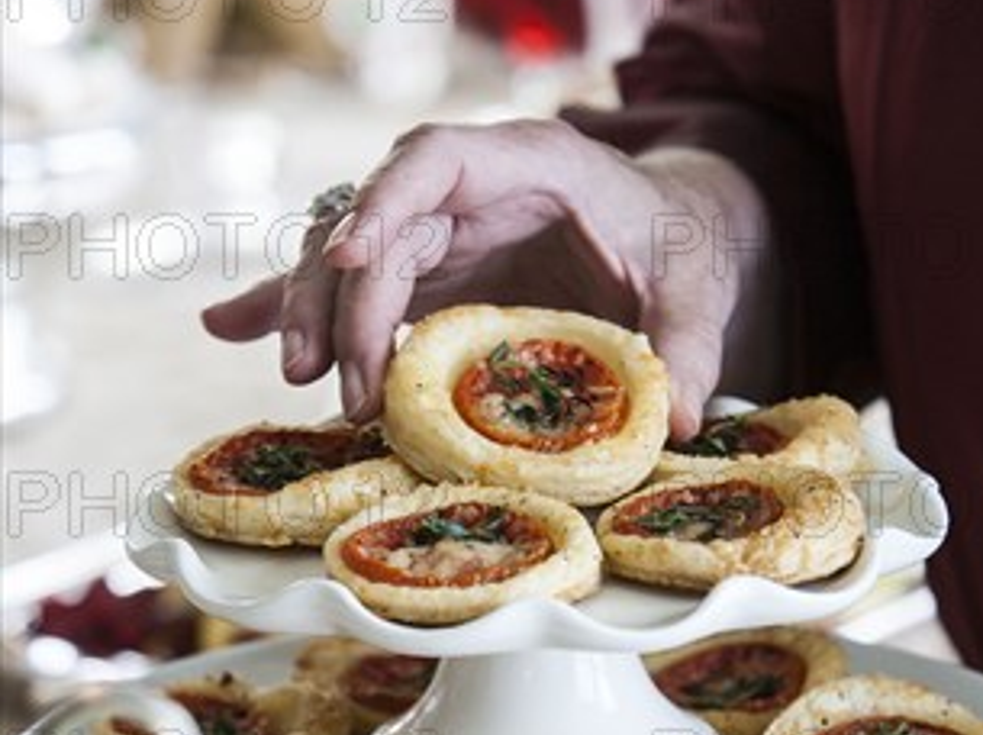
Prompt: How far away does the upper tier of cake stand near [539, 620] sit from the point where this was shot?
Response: 4 ft

